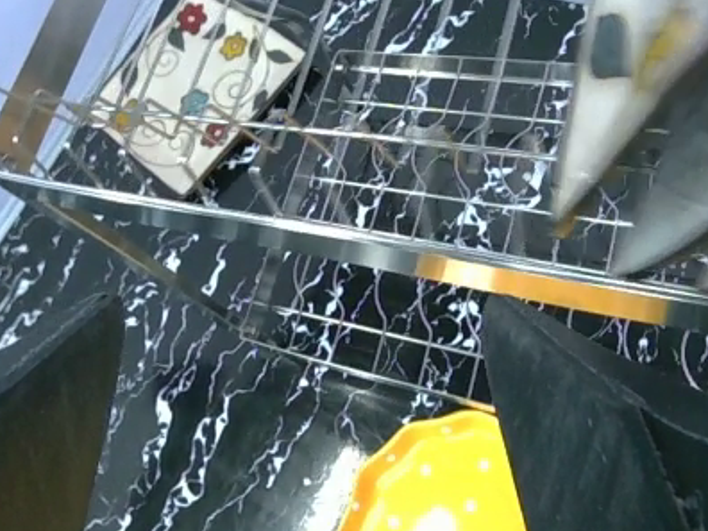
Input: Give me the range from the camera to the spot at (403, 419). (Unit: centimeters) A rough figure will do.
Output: about 59 cm
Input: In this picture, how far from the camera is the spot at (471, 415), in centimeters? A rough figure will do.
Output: about 53 cm
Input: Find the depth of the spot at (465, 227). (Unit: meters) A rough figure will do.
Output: about 0.63 m
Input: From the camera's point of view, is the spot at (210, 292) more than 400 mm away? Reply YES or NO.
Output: YES
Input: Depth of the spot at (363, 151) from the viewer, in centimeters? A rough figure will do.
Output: about 69 cm
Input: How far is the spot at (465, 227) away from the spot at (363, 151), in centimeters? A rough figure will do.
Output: about 13 cm
